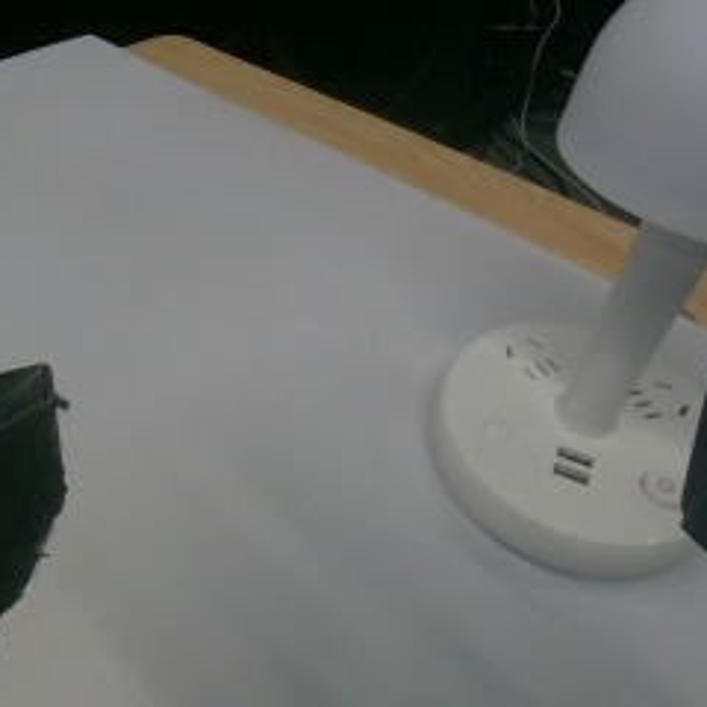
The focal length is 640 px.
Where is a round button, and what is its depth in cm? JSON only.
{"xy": [658, 484], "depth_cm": 23.7}
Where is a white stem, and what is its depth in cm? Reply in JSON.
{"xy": [667, 257], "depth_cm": 19.7}
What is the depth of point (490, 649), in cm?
22.3
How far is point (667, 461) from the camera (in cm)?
24.6
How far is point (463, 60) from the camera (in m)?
1.624
